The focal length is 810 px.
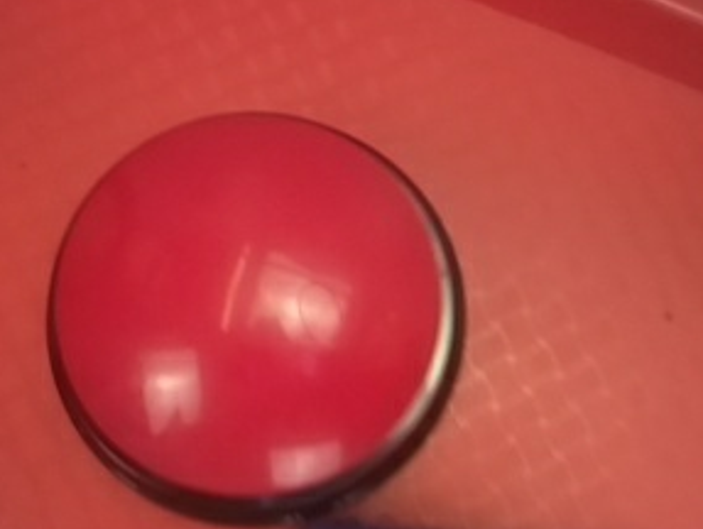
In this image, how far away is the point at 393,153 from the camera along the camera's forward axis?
0.189 metres

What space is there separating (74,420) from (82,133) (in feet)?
0.219

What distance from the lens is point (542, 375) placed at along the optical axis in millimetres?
180

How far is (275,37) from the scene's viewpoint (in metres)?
0.193

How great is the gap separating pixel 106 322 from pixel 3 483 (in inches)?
2.16

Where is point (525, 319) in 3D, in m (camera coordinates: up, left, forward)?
(-0.012, -0.039, 0.182)

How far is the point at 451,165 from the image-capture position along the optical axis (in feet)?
0.619

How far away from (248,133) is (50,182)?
57 mm

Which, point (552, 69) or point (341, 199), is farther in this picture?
point (552, 69)

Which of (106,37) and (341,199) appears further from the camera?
(106,37)

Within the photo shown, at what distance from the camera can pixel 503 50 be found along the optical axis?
0.194m

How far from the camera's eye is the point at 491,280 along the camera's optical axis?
0.603 feet

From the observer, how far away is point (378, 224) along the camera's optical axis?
0.498 feet

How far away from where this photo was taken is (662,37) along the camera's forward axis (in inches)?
7.41

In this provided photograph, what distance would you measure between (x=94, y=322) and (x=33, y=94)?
0.227 feet

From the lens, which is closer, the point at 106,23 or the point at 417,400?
the point at 417,400

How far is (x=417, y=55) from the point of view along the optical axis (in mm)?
194

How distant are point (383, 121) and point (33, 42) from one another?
0.082 metres

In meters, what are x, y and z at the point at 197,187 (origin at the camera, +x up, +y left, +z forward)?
(0.014, 0.028, 0.151)

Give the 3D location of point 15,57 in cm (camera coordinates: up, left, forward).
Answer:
(4.7, 7.6, 19.1)
